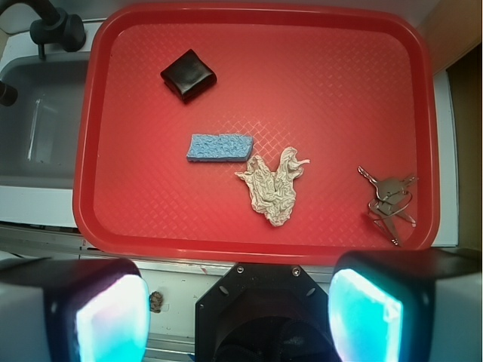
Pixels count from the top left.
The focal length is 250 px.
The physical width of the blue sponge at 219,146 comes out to 30 mm.
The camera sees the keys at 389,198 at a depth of 271 mm.
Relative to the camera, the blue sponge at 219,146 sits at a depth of 272 mm.
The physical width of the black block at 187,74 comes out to 49 mm.
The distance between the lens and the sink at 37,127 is 304 mm.
